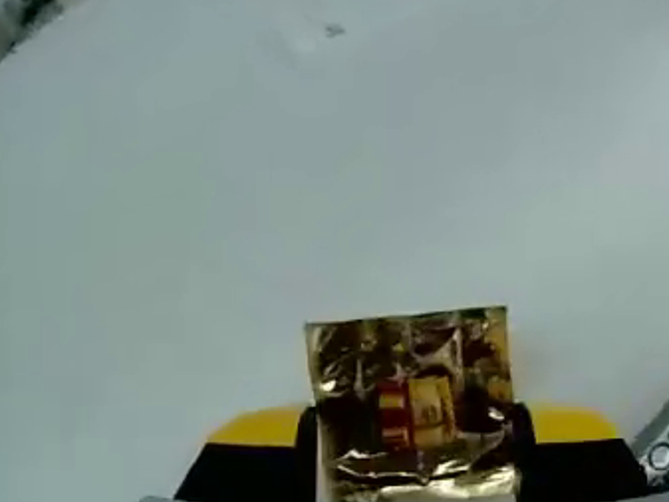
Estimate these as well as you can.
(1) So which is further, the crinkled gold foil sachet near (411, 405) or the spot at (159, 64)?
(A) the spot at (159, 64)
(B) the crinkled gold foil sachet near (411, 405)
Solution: (A) the spot at (159, 64)
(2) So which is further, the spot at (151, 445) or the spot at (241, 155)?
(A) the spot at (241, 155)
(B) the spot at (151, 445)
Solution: (A) the spot at (241, 155)
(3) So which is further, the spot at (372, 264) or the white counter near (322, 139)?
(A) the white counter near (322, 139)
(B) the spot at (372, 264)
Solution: (A) the white counter near (322, 139)
